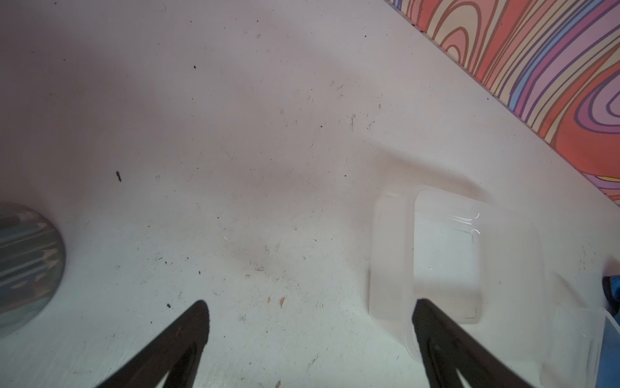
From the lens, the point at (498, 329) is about 28.5 cm away.
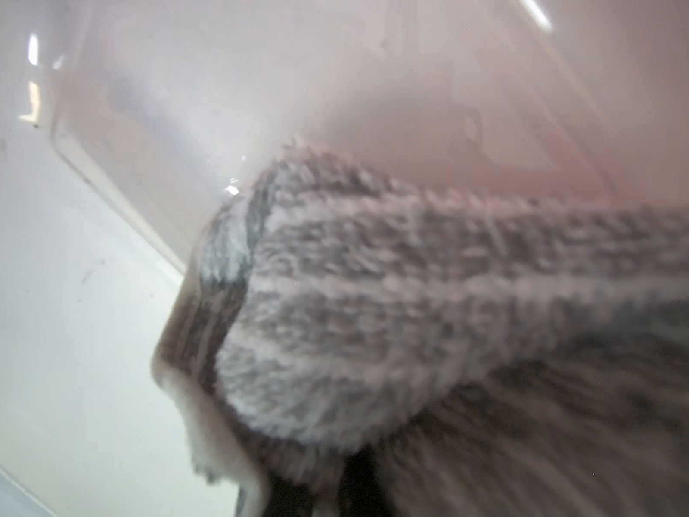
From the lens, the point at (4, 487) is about 19.9 cm away.
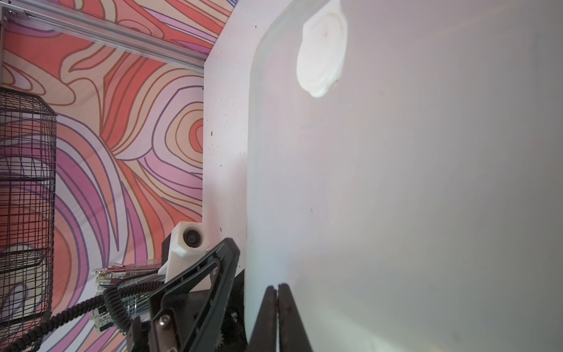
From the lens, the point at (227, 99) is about 39.5 cm away.
